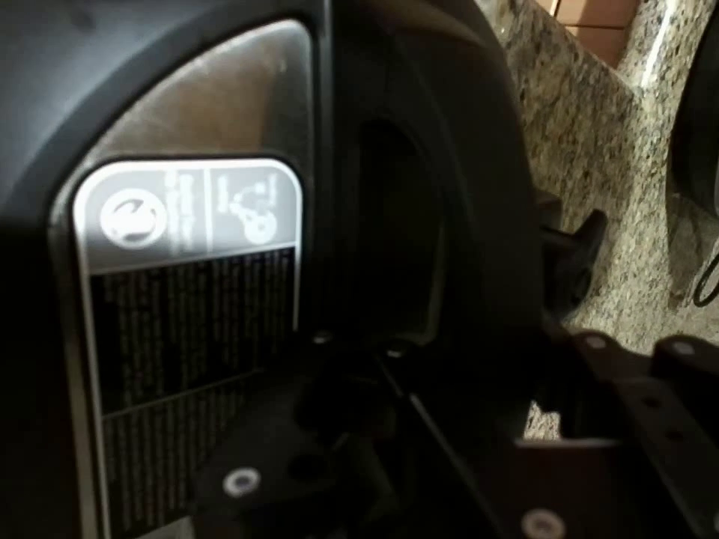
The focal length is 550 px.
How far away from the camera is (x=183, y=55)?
120mm

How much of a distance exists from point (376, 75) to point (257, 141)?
3.2cm

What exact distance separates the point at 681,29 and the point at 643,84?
0.054 meters

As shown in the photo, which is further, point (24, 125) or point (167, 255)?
point (167, 255)

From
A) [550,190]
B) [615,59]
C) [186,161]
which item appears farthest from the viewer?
[615,59]

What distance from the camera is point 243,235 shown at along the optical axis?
0.139m

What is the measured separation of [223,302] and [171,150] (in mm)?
39

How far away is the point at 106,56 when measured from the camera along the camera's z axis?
11.1 centimetres

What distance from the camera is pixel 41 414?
0.125 m

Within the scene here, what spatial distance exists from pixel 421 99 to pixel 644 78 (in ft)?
1.103

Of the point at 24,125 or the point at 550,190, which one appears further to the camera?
the point at 550,190

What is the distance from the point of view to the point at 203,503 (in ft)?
0.276

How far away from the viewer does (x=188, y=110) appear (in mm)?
124

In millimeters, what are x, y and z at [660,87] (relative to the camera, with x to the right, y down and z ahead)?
(224, -136, 392)

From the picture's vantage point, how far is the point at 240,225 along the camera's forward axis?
0.138 metres

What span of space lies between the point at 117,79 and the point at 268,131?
1.32 inches

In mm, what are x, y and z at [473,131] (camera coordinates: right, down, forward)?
(27, -32, 126)

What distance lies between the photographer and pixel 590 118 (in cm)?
32.8

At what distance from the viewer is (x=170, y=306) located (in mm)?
134

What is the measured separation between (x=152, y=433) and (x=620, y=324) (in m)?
0.475

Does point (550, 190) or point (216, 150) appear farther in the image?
point (550, 190)

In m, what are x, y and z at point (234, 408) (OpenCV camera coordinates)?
(-0.023, 0.026, 0.106)

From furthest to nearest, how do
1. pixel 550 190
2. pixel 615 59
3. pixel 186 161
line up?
pixel 615 59 → pixel 550 190 → pixel 186 161
